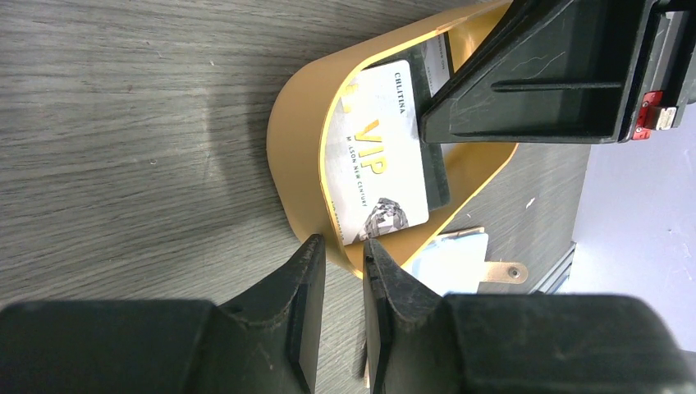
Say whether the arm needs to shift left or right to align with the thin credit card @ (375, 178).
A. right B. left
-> A
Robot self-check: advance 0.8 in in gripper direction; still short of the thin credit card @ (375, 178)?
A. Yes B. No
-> A
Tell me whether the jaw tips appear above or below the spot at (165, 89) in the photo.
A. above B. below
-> B
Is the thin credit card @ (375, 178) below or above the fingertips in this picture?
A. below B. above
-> B
